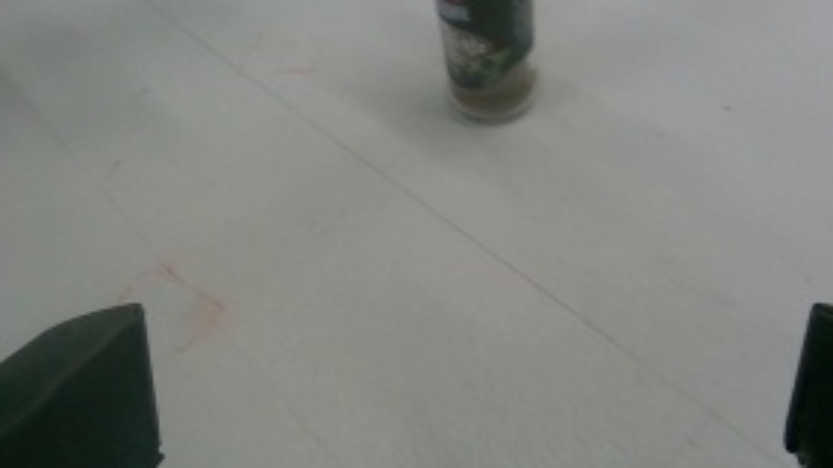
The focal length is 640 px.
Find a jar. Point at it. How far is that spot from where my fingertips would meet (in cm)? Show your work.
Where the fingertips would meet: pixel (461, 325), depth ≈ 11.2 cm
Jar: pixel (484, 27), depth ≈ 23.9 cm
Ahead = object depth − fingertip depth = 23.9 − 11.2 = 12.7 cm
Right of the fingertips ≈ 1.9 cm
Down from the fingertips ≈ -10.4 cm
Total distance = √(ahead² + right² + down²) = √(12.7² + 1.9² + (-10.4)²) = 16.5 cm
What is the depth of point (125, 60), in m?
0.355
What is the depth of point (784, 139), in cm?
24.9
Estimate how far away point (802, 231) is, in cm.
22.5
